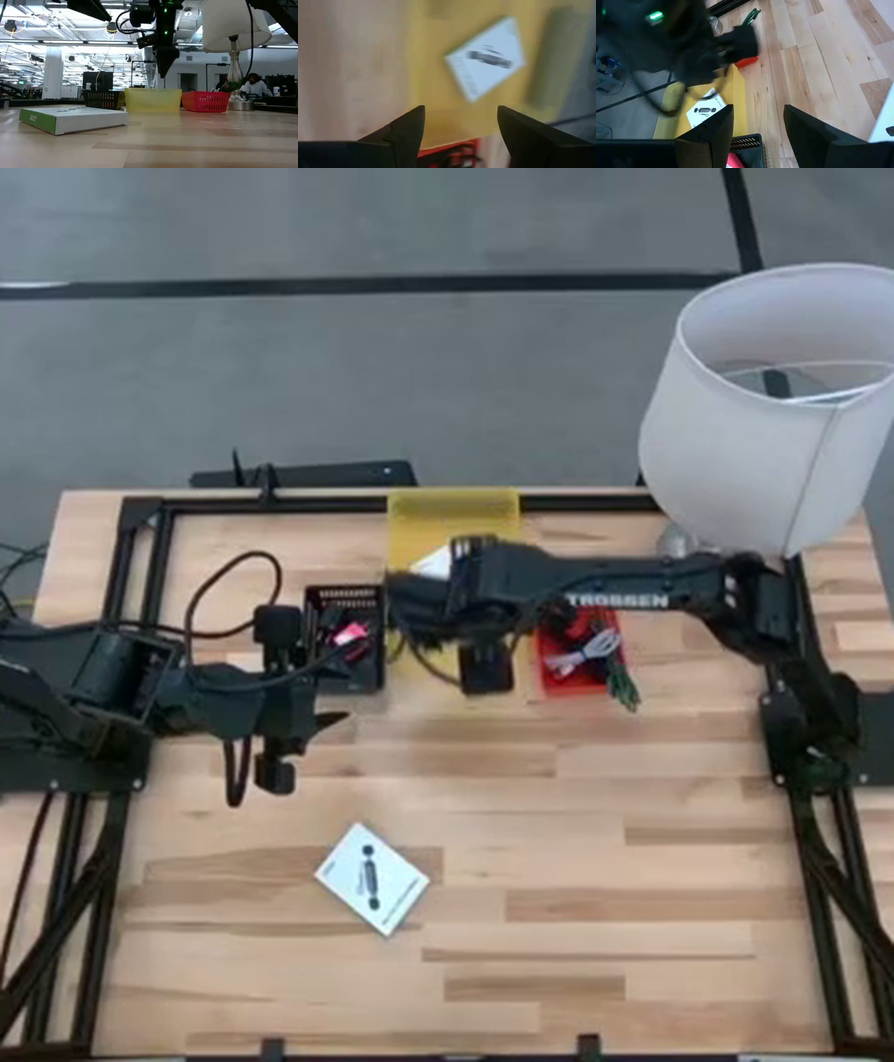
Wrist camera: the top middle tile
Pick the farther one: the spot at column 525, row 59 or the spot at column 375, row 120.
Of the spot at column 525, row 59 and the spot at column 375, row 120, the camera is farther from the spot at column 525, row 59.
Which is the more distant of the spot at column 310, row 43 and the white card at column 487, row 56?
Comparing how far the spot at column 310, row 43 and the white card at column 487, row 56 are from the camera, the farther is the white card at column 487, row 56.
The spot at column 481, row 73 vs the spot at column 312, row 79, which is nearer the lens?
In the comparison between the spot at column 481, row 73 and the spot at column 312, row 79, the closer to the camera is the spot at column 312, row 79.
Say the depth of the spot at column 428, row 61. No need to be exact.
The spot at column 428, row 61 appears at a camera distance of 206 millimetres.
